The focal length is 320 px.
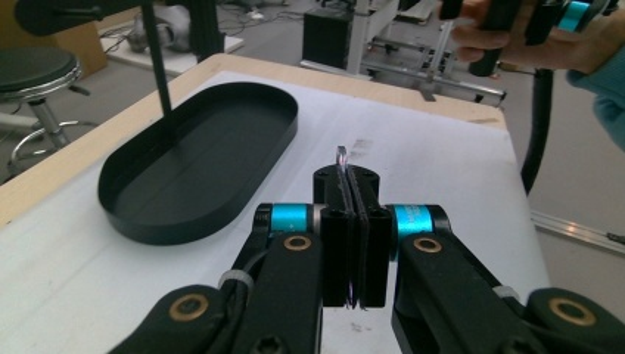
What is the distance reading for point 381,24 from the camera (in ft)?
7.112

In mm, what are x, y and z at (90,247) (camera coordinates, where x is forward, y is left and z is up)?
(293, 205, -65)

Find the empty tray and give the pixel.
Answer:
[184, 220]

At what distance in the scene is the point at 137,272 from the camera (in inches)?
10.92

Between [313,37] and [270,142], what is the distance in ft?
5.947

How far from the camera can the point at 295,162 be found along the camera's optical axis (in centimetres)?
40.2

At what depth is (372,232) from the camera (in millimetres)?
77

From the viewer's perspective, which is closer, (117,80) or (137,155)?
(137,155)

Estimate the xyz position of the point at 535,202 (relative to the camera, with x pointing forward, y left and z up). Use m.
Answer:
(1.283, -0.901, -0.104)

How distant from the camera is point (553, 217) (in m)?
1.222

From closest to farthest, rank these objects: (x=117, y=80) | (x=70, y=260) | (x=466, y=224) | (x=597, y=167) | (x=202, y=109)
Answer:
(x=70, y=260)
(x=466, y=224)
(x=202, y=109)
(x=597, y=167)
(x=117, y=80)

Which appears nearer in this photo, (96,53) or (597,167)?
(597,167)

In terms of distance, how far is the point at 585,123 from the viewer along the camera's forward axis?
70.70 inches

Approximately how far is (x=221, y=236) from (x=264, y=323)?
27.5 cm

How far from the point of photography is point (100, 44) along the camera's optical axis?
195.6cm

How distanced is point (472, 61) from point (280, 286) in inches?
12.58

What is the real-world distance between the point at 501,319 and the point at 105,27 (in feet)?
10.266

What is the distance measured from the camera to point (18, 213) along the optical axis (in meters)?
0.334
